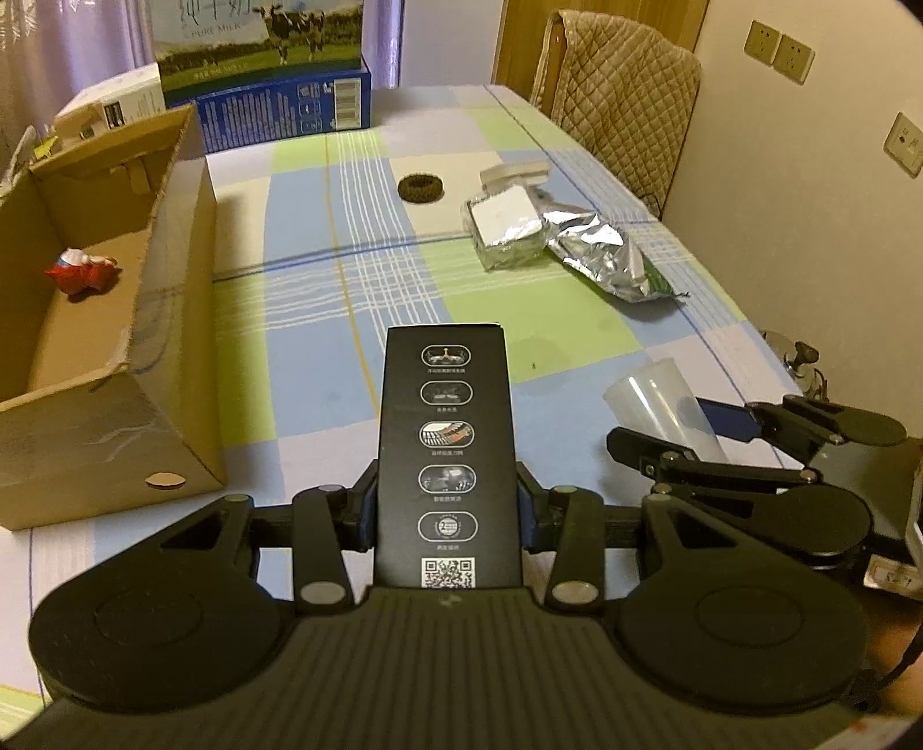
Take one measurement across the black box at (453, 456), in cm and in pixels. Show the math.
Real size ≈ 4.1 cm
Edges: (379, 456), (514, 456)
Apparent size = 514 - 379 = 135 px
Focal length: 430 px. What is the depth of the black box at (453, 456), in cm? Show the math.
Distance = focal length · real size / apparent size = 430 · 4.1 / 135 = 13.1 cm
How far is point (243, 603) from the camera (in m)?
0.05
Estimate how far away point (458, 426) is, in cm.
13.4
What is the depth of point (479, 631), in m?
0.05
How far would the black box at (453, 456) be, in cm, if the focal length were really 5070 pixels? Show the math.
Distance = focal length · real size / apparent size = 5070 · 4.1 / 135 = 154.0 cm
